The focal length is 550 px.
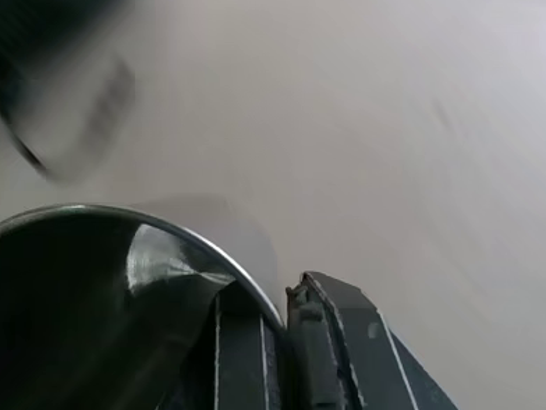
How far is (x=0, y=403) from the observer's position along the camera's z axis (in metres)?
0.087

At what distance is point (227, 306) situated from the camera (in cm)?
7.6

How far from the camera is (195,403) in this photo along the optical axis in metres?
0.063

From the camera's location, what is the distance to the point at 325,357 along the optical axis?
70mm

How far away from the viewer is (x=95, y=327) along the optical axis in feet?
0.373

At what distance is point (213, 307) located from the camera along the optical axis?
0.076 meters

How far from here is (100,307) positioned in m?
0.117

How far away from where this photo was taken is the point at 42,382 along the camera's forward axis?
9.6 centimetres

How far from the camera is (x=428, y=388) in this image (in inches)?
2.59
